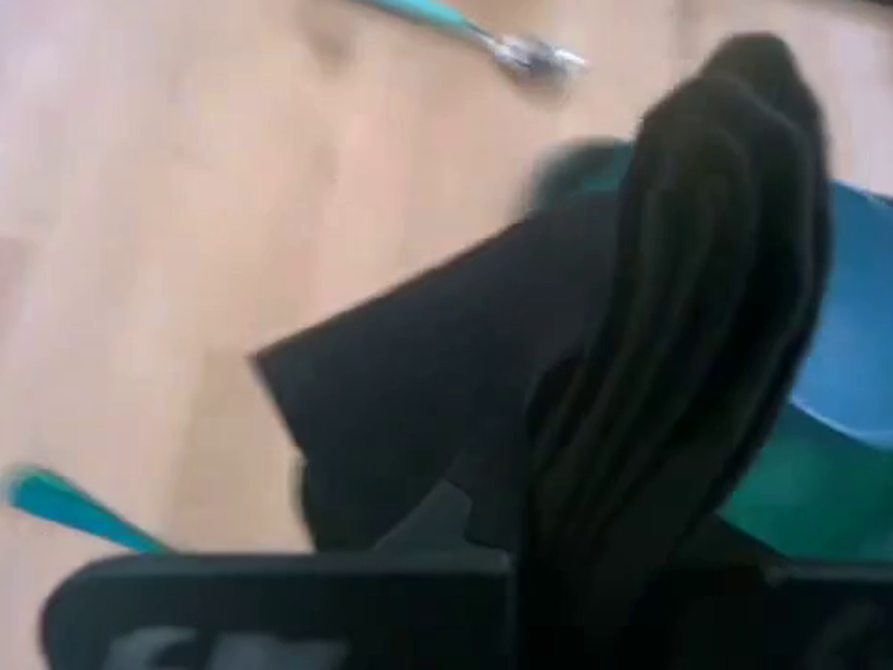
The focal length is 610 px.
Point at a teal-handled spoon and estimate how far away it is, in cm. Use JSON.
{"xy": [41, 492], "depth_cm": 26.6}
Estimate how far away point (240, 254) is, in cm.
33.0
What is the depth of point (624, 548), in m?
0.060
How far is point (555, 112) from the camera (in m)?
0.415
